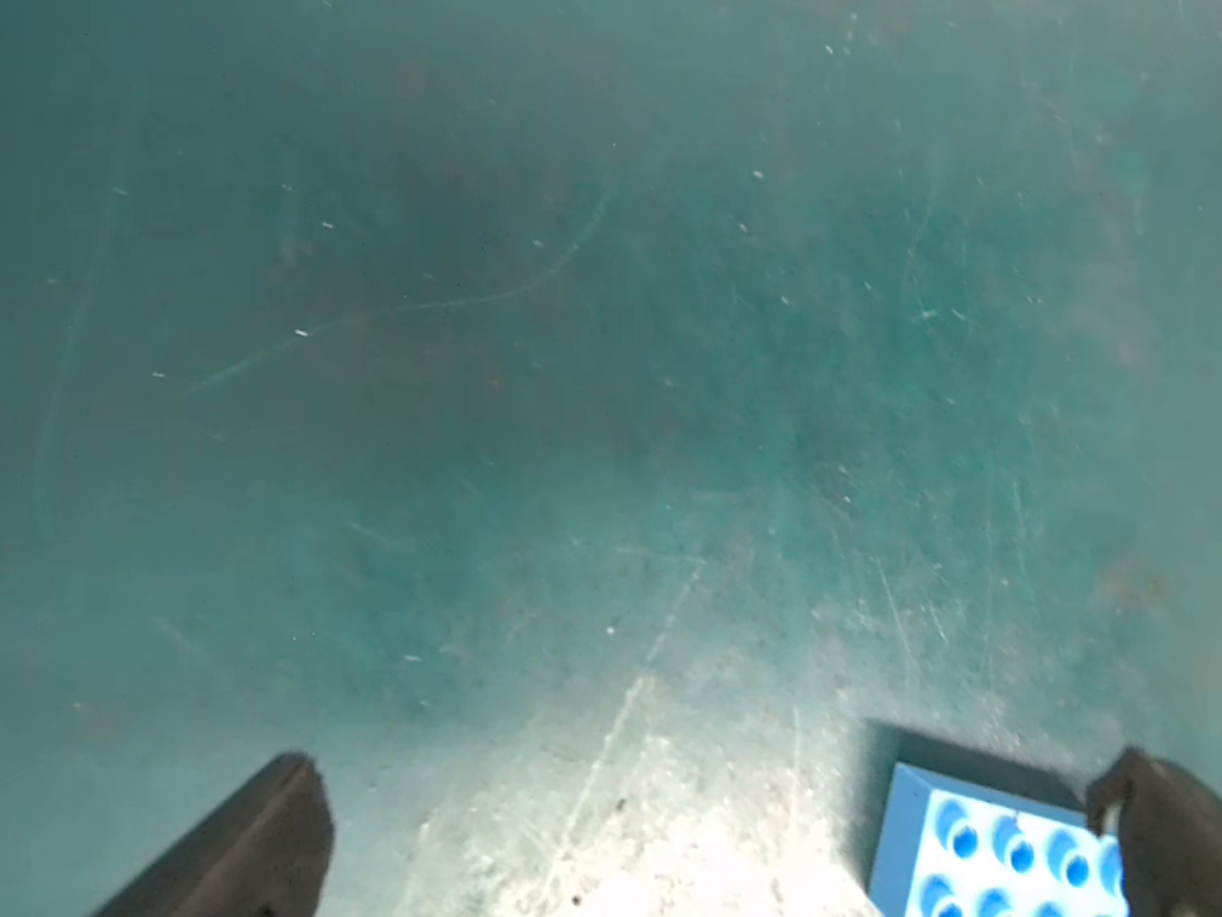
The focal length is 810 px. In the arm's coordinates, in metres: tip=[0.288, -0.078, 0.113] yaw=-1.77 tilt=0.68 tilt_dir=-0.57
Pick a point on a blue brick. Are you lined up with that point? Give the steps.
Blue brick: at (999, 883)
Spot straight below the gripper: (600, 655)
Offset right in the image ≈ 0.093 m
Offset up in the image ≈ -0.051 m
Image right, in the arm's axes = (cos(yaw), sin(yaw)) = (cos(-1.77), sin(-1.77)) = (-0.198, -0.980)
Image up, in the arm's axes = (-sin(yaw), cos(yaw)) = (0.980, -0.198)
Move = offset right × image right + offset up × image up = 0.093 × (-0.198, -0.980) + (-0.051) × (0.980, -0.198) = (-0.068, -0.081) m
New position = tip + move = (0.288, -0.078) + (-0.068, -0.081) = (0.220, -0.159) m
Length of the move = √((-0.068)² + (-0.081)²) = 0.106 m
Lined up (within 0.02 m)? 0.106 ≥ 0.02, so no
